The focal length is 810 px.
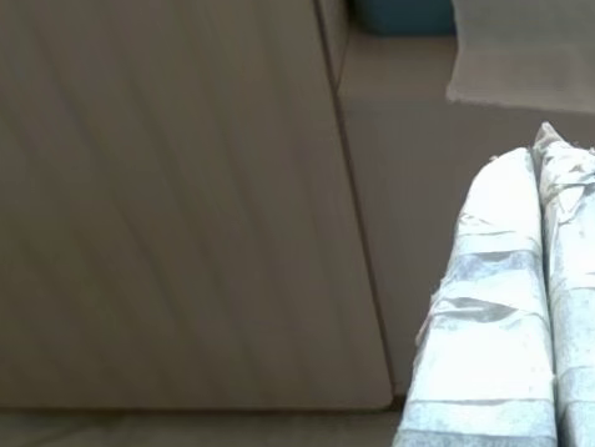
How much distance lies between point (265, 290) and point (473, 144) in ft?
0.710

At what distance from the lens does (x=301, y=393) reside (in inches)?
29.66

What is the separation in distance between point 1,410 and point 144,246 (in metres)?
0.389

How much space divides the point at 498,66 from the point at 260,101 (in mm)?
147

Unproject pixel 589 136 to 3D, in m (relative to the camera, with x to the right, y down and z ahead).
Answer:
(0.187, -0.056, 0.489)

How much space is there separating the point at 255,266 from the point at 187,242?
0.168 ft

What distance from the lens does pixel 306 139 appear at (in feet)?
1.689

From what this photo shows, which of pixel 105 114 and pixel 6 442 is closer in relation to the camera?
pixel 105 114

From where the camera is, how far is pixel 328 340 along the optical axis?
0.682 metres

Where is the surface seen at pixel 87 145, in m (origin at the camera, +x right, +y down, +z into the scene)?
(-0.129, -0.050, 0.554)

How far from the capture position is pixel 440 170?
530 mm

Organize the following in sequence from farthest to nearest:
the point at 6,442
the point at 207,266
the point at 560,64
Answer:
the point at 6,442 > the point at 207,266 > the point at 560,64

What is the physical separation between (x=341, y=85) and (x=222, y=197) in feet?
0.390

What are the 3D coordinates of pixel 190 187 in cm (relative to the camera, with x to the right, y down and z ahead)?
(-6.8, -2.4, 56.9)

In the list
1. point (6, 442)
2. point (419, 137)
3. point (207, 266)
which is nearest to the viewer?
point (419, 137)

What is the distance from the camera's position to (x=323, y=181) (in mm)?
541

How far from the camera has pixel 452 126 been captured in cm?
50.1

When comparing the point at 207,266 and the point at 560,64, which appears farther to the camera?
the point at 207,266

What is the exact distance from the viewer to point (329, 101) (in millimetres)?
488

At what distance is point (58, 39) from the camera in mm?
491

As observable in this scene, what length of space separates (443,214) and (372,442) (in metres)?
0.317

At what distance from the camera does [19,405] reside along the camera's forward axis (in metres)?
0.846

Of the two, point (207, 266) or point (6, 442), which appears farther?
point (6, 442)
